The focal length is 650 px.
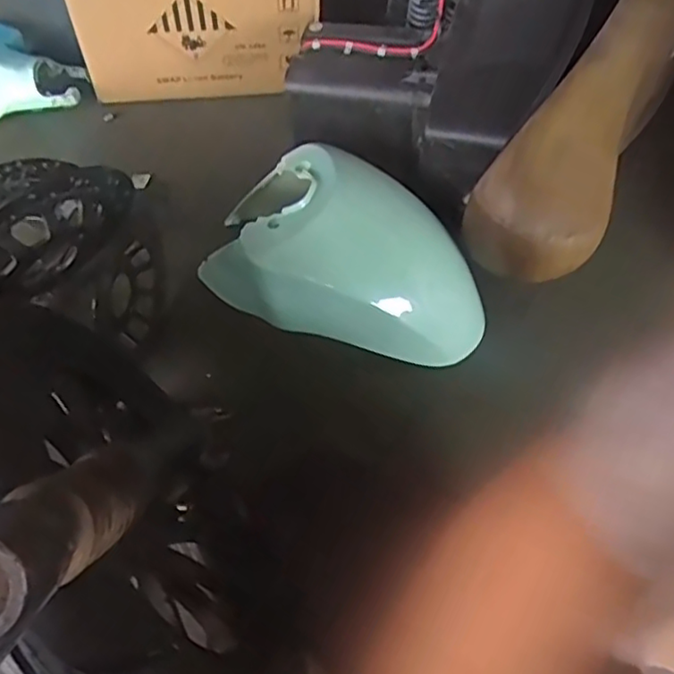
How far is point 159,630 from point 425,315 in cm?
56.1

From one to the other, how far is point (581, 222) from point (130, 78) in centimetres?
72.3

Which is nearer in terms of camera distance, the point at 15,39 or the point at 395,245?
the point at 395,245

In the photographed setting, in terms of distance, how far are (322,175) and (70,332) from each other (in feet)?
1.195

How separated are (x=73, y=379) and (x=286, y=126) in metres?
0.583

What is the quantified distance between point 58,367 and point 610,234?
0.686m

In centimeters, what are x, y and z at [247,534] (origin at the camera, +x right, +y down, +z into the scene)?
(-9.8, 21.7, 70.7)

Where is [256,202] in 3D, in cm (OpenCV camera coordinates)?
(-11.6, -19.5, 93.7)

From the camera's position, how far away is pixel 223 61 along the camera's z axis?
1.010 metres

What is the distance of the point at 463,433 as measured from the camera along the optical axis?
870 millimetres

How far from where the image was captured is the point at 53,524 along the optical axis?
0.863 feet

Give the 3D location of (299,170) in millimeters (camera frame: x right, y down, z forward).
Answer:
(-49, -214, 827)

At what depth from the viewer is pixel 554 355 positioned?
3.331ft

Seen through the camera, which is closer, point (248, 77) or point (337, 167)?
point (337, 167)

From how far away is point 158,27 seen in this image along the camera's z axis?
0.972 m

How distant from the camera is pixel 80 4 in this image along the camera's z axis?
93.2cm

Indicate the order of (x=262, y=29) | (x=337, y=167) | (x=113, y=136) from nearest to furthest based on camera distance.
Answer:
(x=337, y=167) → (x=262, y=29) → (x=113, y=136)

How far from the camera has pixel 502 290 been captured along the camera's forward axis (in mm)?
953

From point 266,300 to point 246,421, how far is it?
6.42 inches

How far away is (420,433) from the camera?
86.5cm

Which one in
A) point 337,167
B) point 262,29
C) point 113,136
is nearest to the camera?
point 337,167

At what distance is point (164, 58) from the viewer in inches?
39.69

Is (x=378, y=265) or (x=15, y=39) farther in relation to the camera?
(x=15, y=39)
